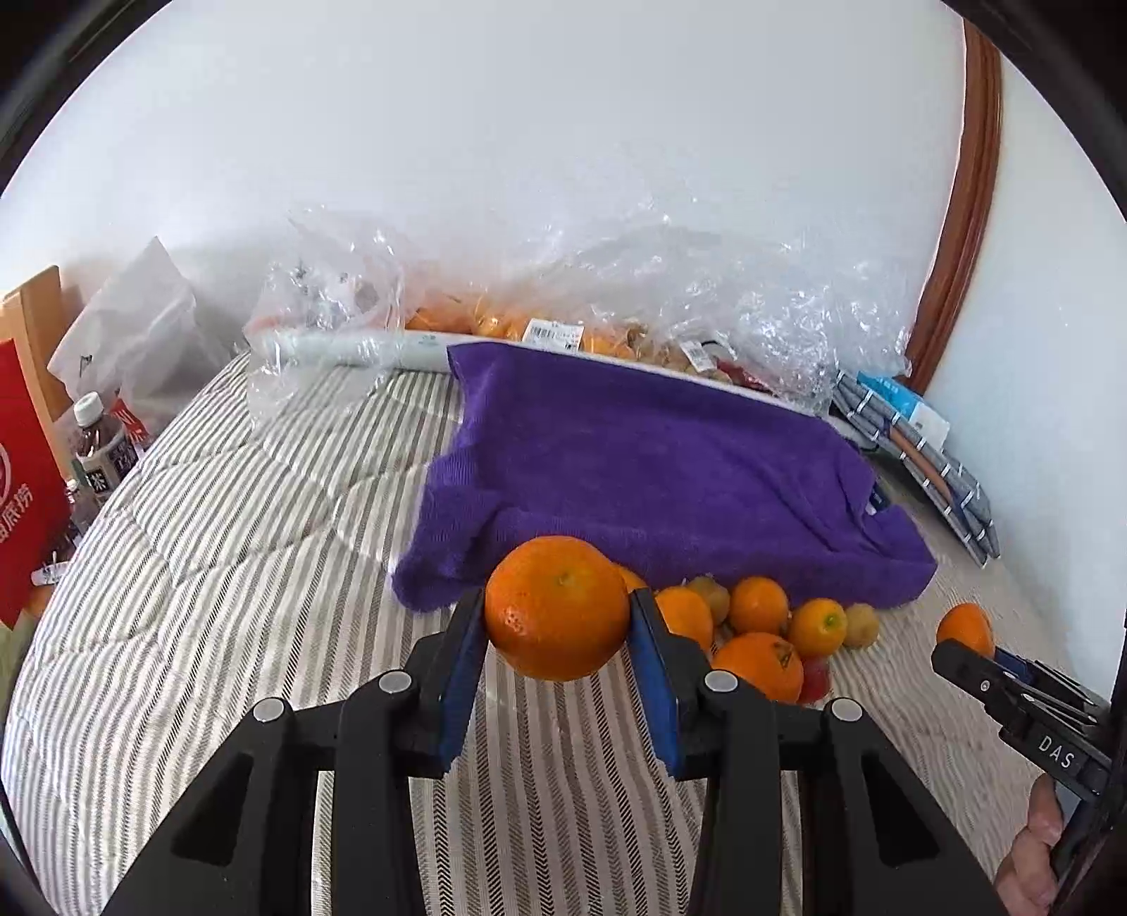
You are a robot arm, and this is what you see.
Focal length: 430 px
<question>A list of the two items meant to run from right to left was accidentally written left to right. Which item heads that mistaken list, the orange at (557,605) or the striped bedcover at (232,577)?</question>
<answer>the striped bedcover</answer>
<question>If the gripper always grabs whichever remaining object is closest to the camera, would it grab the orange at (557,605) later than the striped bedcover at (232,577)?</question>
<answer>no</answer>
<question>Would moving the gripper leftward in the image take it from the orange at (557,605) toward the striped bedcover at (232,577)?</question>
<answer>yes</answer>
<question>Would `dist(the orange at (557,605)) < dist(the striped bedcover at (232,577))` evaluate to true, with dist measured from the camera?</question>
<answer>yes</answer>
